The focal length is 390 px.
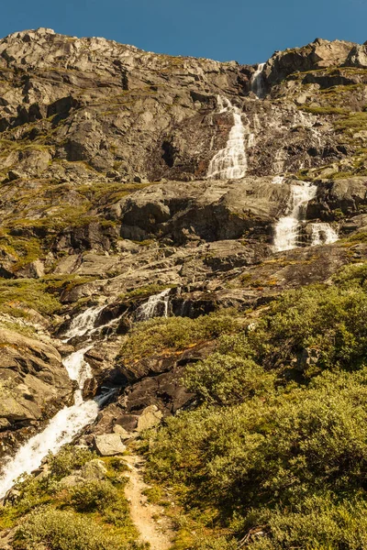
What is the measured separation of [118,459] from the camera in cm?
1565

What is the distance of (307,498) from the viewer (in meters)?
9.02

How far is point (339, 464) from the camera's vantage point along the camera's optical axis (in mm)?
9578

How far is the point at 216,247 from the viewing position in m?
62.6

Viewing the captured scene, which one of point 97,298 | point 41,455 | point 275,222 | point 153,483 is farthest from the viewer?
point 275,222

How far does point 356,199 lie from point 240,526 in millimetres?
64656

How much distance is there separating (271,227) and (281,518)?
5987cm

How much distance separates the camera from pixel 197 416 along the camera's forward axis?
17500 millimetres

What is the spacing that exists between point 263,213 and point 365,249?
89.4 ft

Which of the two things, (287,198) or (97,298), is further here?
(287,198)

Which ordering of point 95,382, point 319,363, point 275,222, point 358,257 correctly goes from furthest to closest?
point 275,222
point 358,257
point 95,382
point 319,363

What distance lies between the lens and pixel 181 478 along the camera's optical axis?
1416 centimetres

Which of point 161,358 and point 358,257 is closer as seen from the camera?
point 161,358

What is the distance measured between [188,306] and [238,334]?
48.3 ft

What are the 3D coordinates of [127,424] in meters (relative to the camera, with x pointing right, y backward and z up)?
(-3.20, -21.88, -8.52)

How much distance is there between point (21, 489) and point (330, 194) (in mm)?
65437

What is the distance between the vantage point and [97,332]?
43188mm

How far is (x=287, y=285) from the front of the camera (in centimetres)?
3841

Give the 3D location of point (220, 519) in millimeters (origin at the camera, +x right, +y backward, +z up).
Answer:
(1067, -11055, -7018)

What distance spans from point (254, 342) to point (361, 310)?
6.65m

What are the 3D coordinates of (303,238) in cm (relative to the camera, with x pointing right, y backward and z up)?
(1903, -6122, 576)

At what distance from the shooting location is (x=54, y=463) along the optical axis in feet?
49.1

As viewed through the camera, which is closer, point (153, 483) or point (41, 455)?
point (153, 483)
